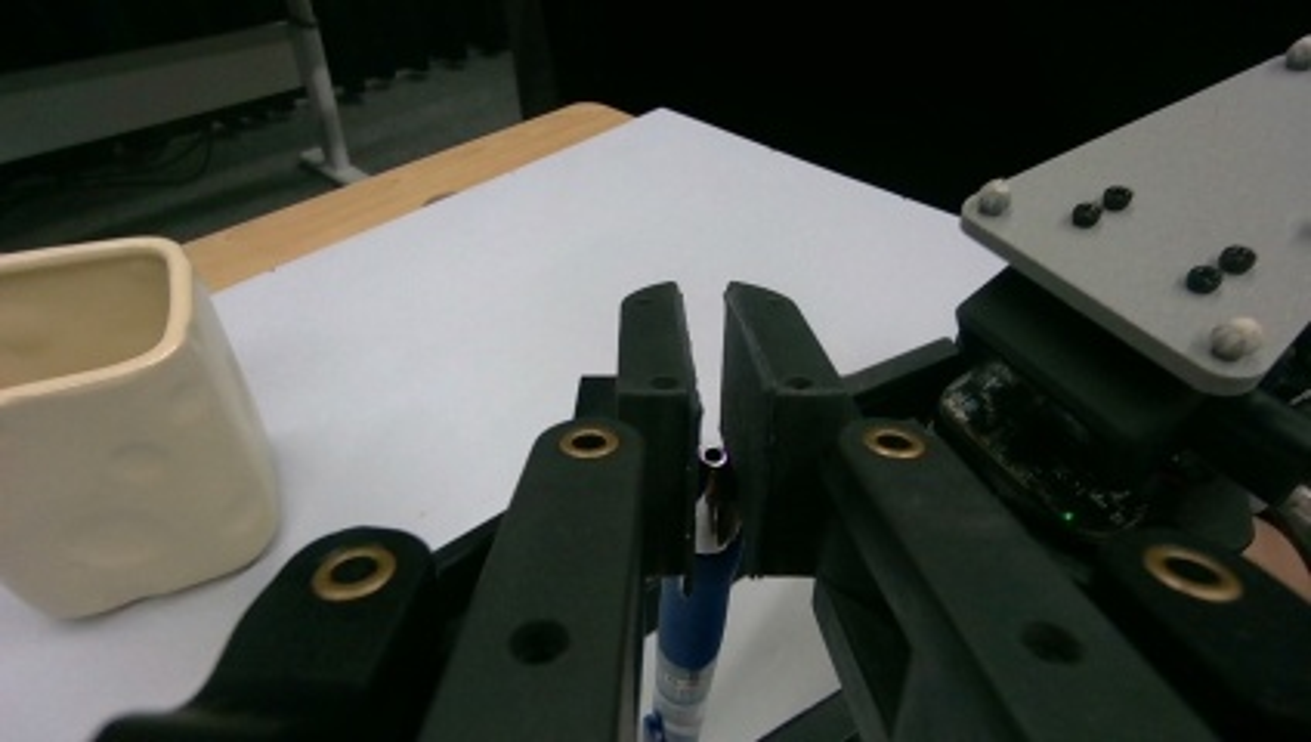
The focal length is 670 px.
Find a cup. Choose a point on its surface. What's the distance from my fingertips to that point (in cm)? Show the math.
Where the fingertips would meet: pixel (685, 342), depth ≈ 10.8 cm
Cup: pixel (106, 418), depth ≈ 19.5 cm
Forward = object depth − fingertip depth = 19.5 − 10.8 = 8.7 cm
Right of the fingertips ≈ -16.6 cm
Down from the fingertips ≈ 1.8 cm
Straight-line distance = √(forward² + right² + down²) = √(8.7² + (-16.6)² + 1.8²) = 18.8 cm
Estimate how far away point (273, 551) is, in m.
0.274
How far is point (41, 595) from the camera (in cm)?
22.7
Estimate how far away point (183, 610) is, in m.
0.253
